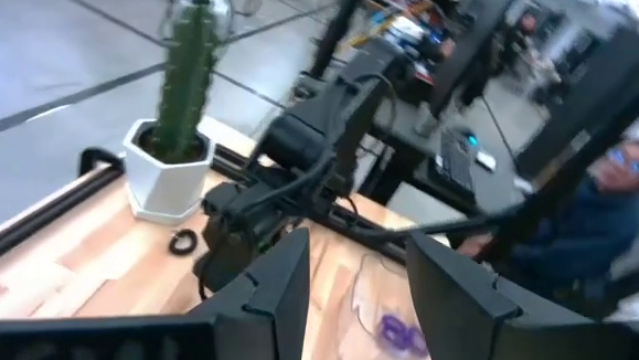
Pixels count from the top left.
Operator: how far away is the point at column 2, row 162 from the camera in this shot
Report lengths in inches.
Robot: Its depth is about 70.1 inches.
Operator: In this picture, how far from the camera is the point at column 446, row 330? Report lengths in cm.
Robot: Depth: 7.8 centimetres.
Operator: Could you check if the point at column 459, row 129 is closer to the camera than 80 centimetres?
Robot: No
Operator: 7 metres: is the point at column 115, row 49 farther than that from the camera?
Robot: No
